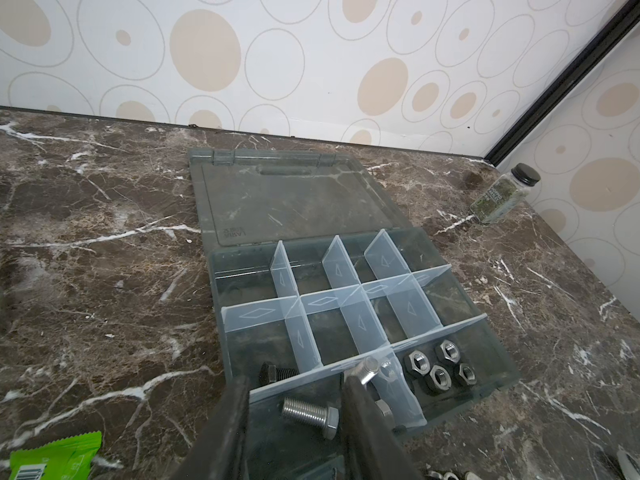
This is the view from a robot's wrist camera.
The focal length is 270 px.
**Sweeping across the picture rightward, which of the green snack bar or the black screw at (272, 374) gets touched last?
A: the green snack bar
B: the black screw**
B

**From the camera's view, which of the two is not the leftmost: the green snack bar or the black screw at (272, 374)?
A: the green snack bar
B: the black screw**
B

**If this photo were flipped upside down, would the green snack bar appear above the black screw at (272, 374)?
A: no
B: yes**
B

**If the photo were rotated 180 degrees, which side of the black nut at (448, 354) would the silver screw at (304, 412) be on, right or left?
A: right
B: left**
A

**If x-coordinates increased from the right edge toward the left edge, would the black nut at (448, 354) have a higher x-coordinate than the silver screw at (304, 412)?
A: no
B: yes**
A

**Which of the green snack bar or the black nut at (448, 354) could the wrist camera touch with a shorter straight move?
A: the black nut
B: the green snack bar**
B

